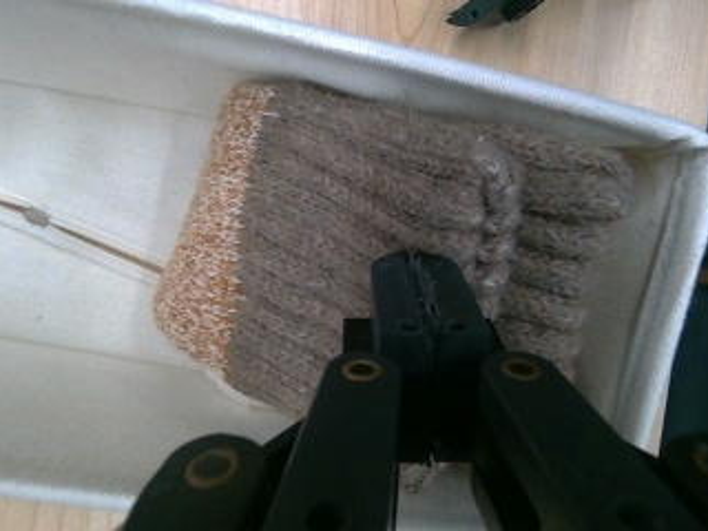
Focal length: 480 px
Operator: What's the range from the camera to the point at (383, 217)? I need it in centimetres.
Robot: The point at (383, 217) sits 12.3cm from the camera.
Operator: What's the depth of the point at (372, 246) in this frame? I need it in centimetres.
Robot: The point at (372, 246) appears at a camera distance of 11.5cm.
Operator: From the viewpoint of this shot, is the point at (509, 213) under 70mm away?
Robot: no
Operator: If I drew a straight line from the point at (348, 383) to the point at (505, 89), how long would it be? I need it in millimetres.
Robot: The vector from the point at (348, 383) to the point at (505, 89) has a length of 77mm.
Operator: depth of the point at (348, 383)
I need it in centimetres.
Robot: The distance from the camera to the point at (348, 383) is 6.9cm.
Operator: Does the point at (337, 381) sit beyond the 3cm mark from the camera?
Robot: yes
